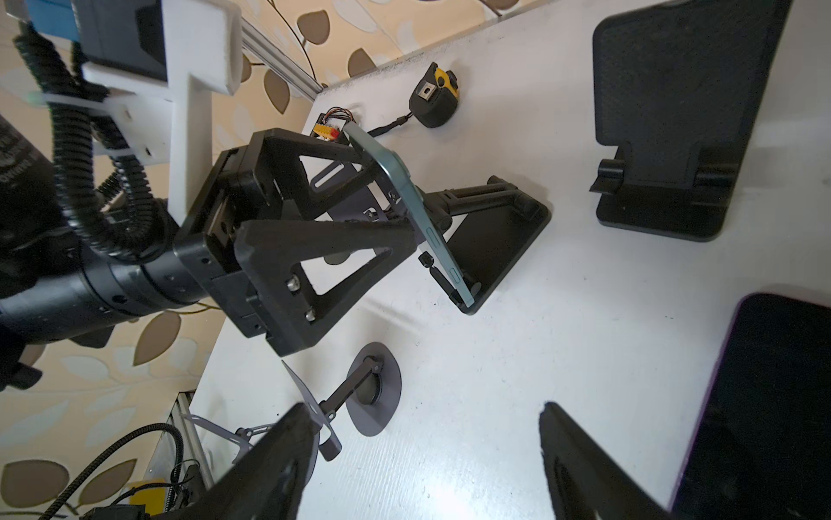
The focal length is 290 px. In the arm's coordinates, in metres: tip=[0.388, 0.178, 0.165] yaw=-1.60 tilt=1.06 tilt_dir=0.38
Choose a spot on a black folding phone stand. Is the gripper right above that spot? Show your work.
Black folding phone stand: at (503, 235)
Where the gripper would land: (550, 409)
Error right in the picture ~ -0.013 m
Error up in the picture ~ 0.135 m
Picture right, in the arm's axes = (cos(yaw), sin(yaw)) = (cos(-1.60), sin(-1.60)) = (-0.029, -1.000)
Picture up, in the arm's axes = (-sin(yaw), cos(yaw)) = (1.000, -0.029)
Move = error right * picture right + error up * picture up = -0.013 * (-0.029, -1.000) + 0.135 * (1.000, -0.029) = (0.135, 0.009) m
New position = tip + move = (0.388, 0.178) + (0.135, 0.009) = (0.523, 0.187) m
Length of the move = sqrt(0.135**2 + 0.009**2) = 0.135 m
Lined up (within 0.02 m)? 0.135 >= 0.02, so no
